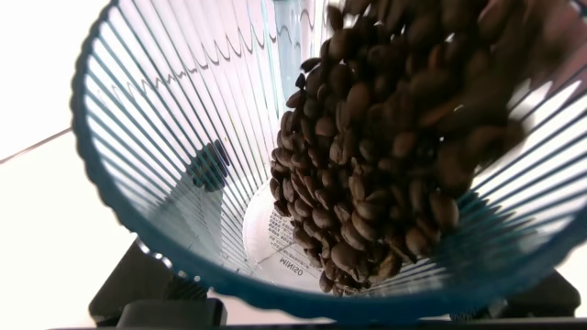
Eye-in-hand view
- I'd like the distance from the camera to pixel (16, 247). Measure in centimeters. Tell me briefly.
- The distance between the lens and pixel (16, 247) is 24.5 cm.
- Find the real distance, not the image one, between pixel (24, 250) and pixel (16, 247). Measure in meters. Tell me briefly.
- Straight-line distance, pixel (24, 250) to pixel (16, 247): 0.008 m.
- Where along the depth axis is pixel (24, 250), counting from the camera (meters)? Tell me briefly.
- In this image, the depth of pixel (24, 250) is roughly 0.244 m.
